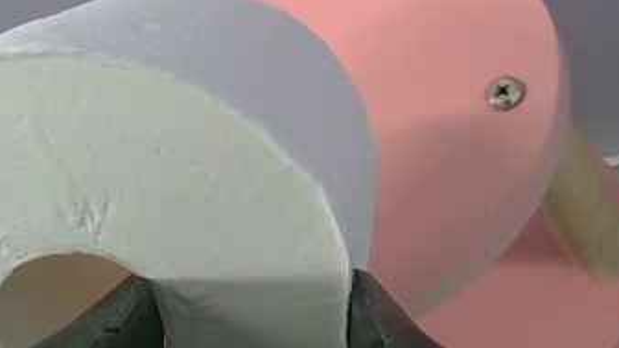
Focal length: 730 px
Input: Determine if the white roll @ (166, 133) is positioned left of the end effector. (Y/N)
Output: Y
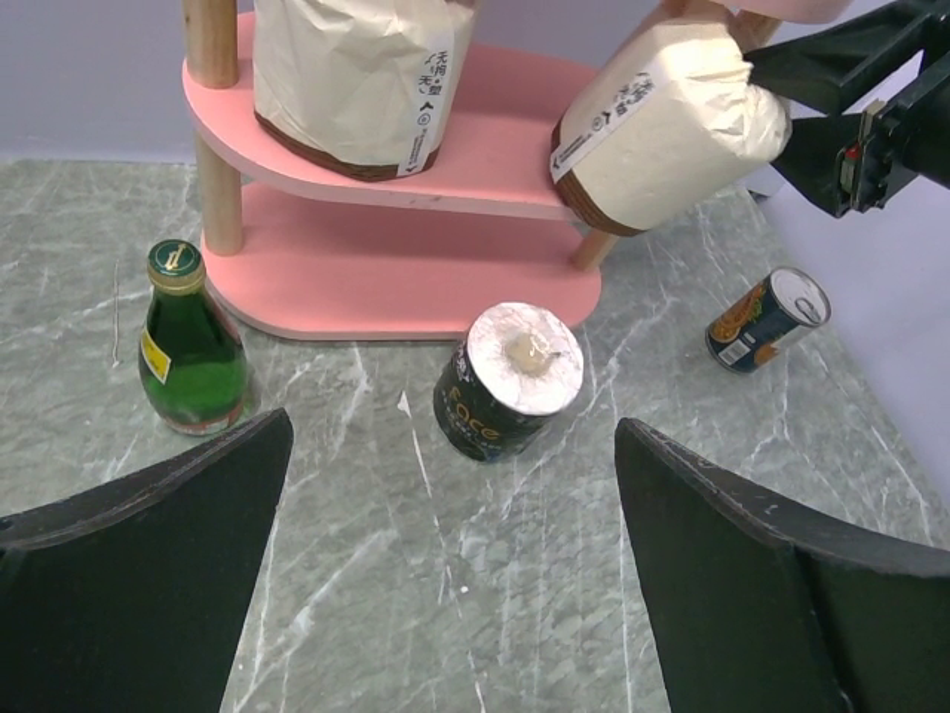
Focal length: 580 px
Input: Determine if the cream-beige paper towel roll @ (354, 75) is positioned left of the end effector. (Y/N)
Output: Y
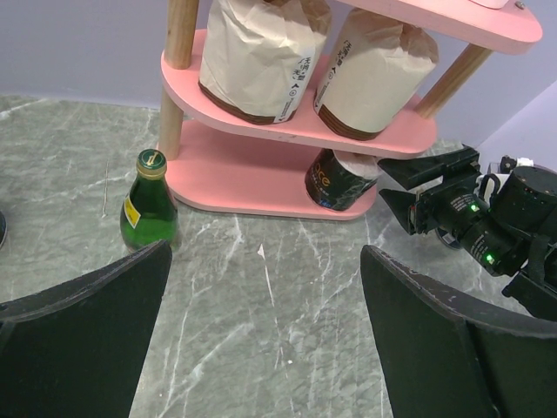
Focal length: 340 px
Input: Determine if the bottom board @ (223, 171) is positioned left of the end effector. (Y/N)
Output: Y
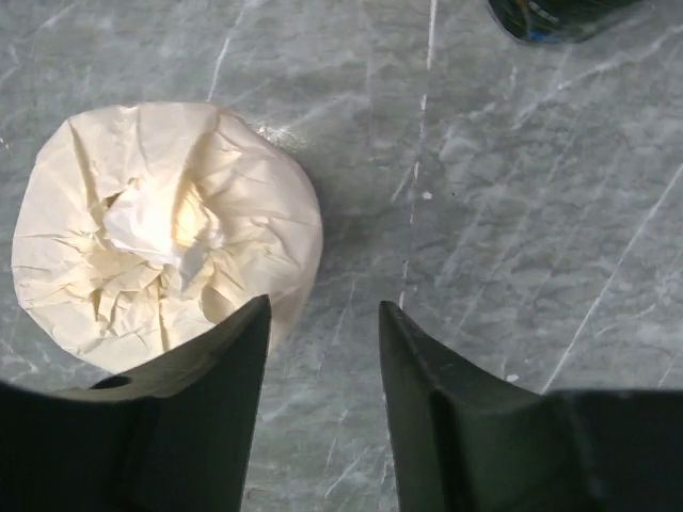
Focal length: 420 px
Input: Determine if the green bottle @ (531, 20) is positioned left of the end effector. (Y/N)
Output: N
